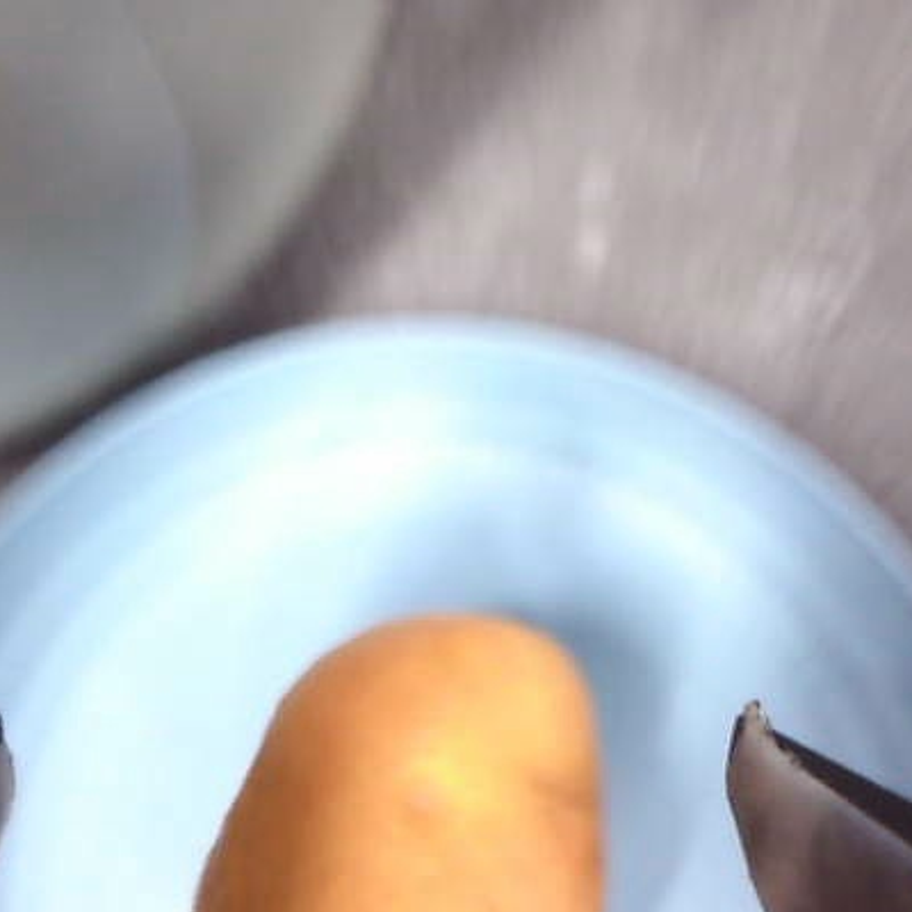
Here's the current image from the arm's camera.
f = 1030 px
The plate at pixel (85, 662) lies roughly 9.4 centimeters from the fingertips.
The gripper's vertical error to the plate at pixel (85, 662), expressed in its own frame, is 2.5 centimeters down.
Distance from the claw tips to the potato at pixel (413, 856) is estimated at 1.8 centimeters.
